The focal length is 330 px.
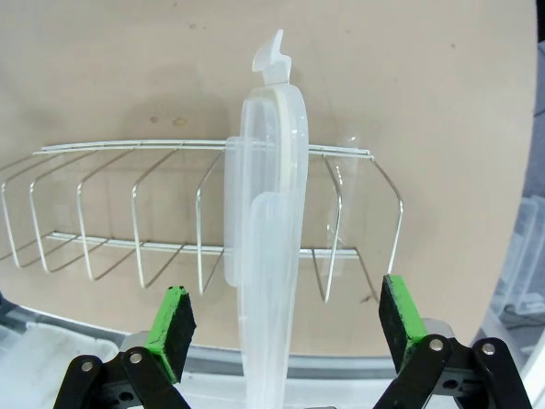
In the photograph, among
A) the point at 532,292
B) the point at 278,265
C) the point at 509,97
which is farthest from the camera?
the point at 532,292

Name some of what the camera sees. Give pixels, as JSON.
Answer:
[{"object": "upright clear plastic lid", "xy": [266, 206]}, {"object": "wire rack", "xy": [97, 215]}]

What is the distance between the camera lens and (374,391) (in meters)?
1.434

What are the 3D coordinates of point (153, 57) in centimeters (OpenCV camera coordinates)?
(-9.6, -11.9, 24.2)

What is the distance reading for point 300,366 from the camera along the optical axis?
4.760 ft

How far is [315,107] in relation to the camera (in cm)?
24.9

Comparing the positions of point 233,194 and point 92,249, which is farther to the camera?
point 92,249

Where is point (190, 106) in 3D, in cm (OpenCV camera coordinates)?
(-6.5, -7.8, 25.3)

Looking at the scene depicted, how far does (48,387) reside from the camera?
103.2cm

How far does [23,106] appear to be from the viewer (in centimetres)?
25.7

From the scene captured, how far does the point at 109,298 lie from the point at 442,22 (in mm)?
403

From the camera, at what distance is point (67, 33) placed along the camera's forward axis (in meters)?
0.235

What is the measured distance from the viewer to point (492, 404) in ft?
0.210

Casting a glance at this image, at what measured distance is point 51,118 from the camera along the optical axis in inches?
10.23

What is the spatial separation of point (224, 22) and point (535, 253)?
5.081ft

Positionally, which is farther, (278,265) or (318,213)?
(318,213)

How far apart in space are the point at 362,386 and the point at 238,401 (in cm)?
61.7

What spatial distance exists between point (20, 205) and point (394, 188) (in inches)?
14.68
